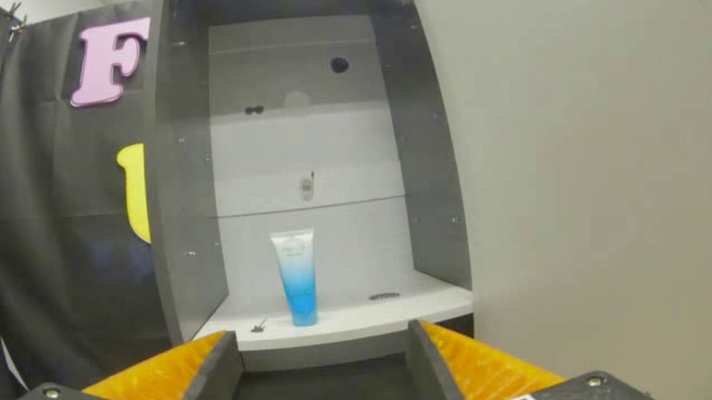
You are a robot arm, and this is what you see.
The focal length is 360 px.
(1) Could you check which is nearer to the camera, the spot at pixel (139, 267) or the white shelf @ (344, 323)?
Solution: The white shelf @ (344, 323)
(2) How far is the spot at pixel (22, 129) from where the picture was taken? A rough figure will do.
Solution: Around 0.73 m
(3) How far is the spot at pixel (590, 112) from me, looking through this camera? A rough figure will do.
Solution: Around 0.21 m
